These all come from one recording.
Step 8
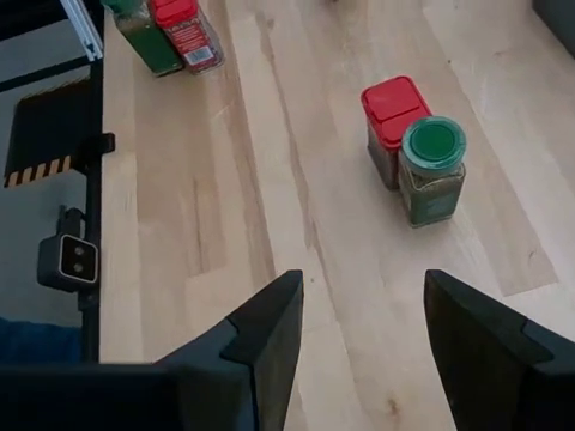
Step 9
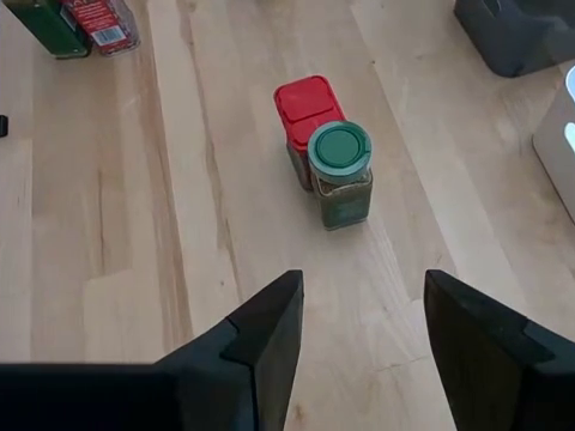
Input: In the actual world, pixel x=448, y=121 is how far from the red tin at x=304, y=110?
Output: 16.7 cm
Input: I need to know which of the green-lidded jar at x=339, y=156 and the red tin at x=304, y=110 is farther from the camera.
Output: The red tin
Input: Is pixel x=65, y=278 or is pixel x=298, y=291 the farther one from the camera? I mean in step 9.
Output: Pixel x=65, y=278
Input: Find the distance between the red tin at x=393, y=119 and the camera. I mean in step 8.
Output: 30.9 cm
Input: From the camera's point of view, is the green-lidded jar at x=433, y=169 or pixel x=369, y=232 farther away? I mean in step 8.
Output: Pixel x=369, y=232
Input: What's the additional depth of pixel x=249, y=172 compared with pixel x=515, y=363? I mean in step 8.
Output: 36.6 cm
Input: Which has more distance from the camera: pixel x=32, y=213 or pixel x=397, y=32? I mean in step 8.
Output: Pixel x=32, y=213
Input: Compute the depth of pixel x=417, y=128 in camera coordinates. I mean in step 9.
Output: 38.4 cm
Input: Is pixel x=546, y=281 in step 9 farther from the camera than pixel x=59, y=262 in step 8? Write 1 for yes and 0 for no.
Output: 0
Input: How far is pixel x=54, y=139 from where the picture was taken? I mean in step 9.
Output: 43.7 cm
